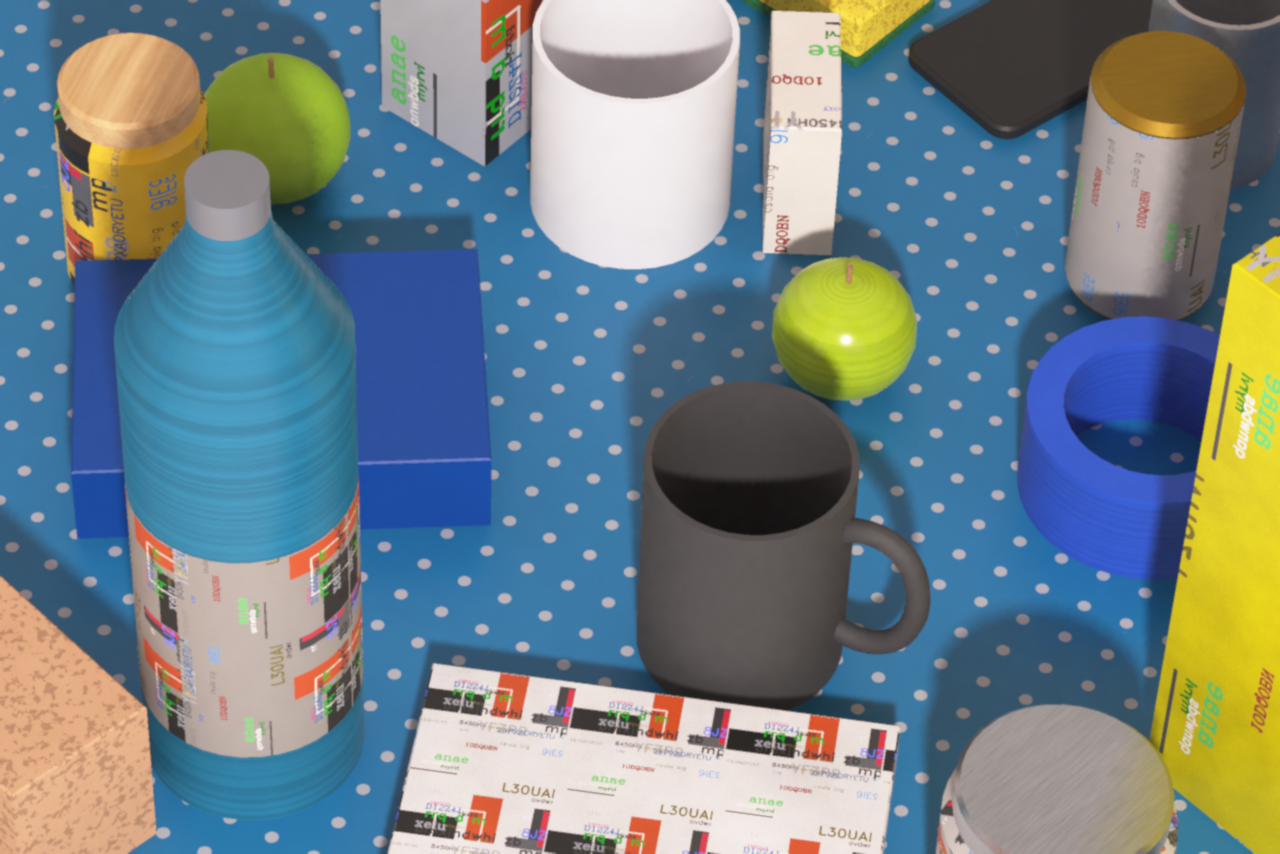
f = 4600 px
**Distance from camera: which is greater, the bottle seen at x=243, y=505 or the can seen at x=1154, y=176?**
can

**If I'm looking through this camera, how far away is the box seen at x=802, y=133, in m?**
1.99

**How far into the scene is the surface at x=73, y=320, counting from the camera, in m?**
2.01

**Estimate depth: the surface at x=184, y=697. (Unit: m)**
1.78

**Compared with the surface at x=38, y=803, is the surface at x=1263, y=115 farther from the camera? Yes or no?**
Yes

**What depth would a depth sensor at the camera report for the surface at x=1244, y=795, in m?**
1.81

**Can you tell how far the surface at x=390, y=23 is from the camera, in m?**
2.06

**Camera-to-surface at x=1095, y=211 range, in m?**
1.99

